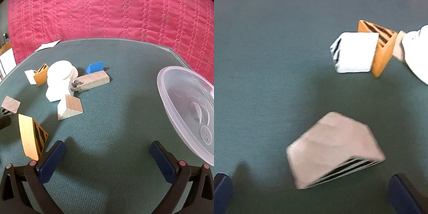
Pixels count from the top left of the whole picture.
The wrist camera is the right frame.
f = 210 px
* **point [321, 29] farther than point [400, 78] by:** 2 inches
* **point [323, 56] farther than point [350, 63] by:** 1 inch
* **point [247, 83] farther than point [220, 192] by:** 3 inches
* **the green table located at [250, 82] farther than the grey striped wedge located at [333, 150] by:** 3 inches
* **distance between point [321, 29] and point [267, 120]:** 5 inches
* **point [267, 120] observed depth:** 6 inches
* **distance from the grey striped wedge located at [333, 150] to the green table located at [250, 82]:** 4 inches
